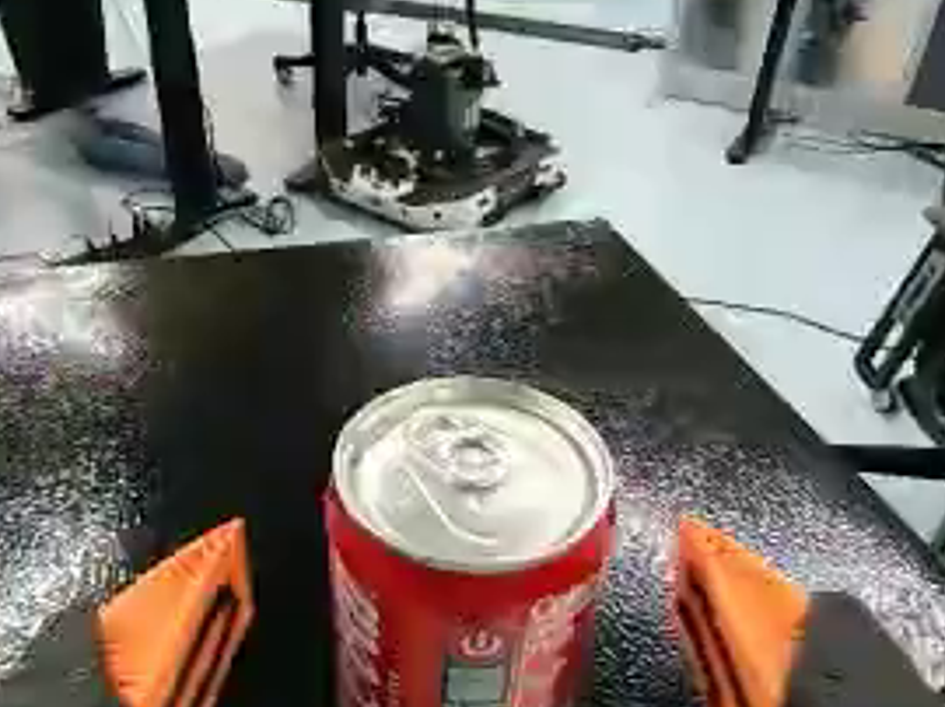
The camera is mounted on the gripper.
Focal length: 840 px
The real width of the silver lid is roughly 5 cm.
